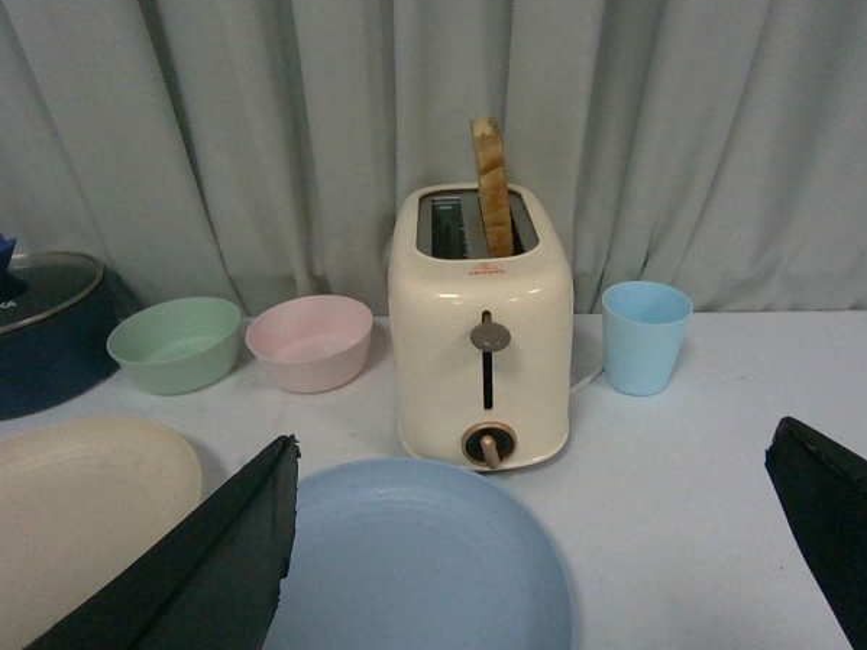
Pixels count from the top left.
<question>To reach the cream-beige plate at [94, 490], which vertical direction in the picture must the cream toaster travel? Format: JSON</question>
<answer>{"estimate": "down"}</answer>
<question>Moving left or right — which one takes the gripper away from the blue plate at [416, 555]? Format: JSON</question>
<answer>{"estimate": "right"}</answer>
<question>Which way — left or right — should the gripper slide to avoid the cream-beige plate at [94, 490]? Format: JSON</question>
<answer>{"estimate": "right"}</answer>
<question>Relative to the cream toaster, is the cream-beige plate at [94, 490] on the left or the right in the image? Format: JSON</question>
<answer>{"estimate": "left"}</answer>
